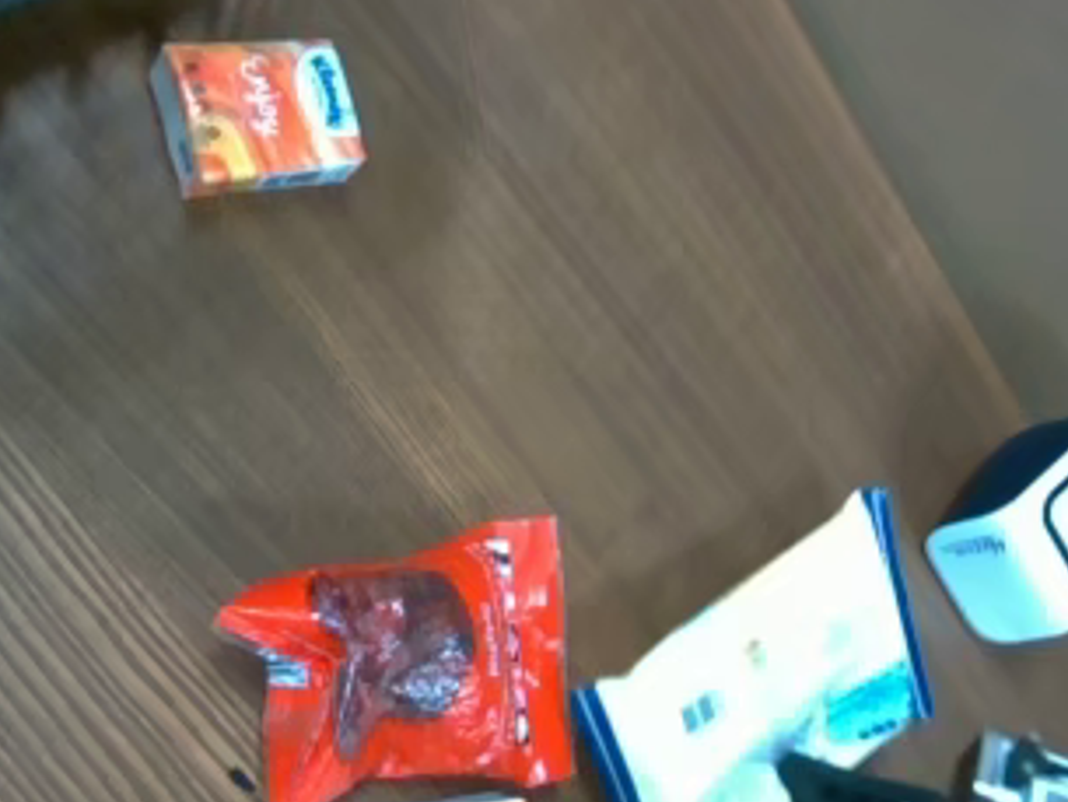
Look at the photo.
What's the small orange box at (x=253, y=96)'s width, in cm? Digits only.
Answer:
7.5
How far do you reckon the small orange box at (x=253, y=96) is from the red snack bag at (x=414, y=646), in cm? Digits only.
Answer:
22.0
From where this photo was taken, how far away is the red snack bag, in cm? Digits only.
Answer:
42.6
